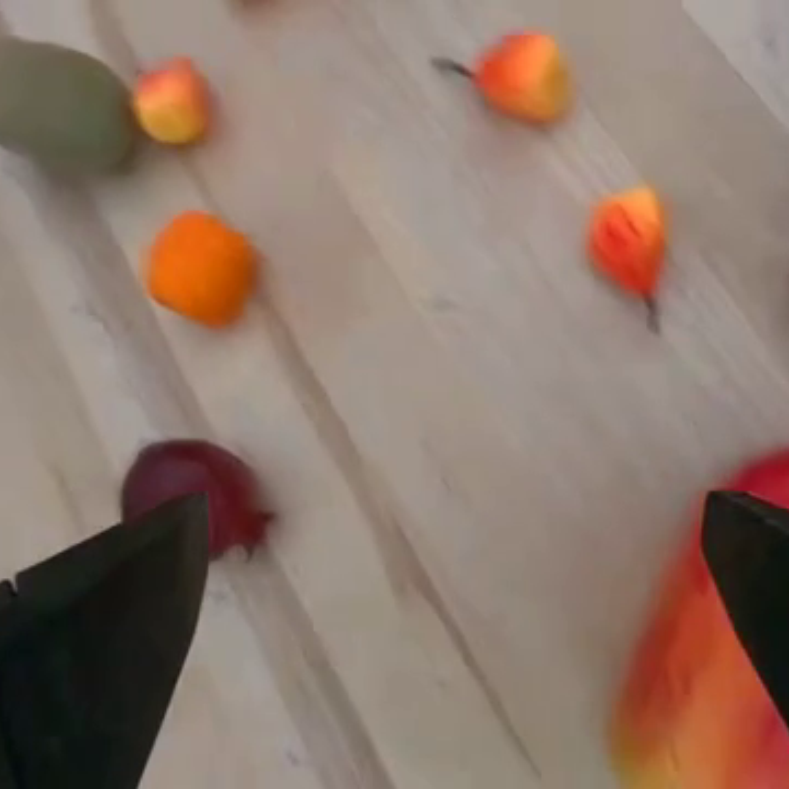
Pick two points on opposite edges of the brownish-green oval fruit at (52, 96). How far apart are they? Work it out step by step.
Real span ≈ 4.7 cm
Edge pixels: (26, 157), (72, 51)
Apparent span = √((72 − 26)² + (157 − 51)²) = 116 px
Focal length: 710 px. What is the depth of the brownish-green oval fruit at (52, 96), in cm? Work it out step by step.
Distance = focal length × real span / apparent span = 710 × 4.7 / 116 = 28.8 cm
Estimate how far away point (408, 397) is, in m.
0.262
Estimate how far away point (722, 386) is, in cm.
23.5
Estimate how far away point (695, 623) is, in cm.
18.3
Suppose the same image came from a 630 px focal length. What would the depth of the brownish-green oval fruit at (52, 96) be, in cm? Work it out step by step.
Distance = focal length × real span / apparent span = 630 × 4.7 / 116 = 25.5 cm
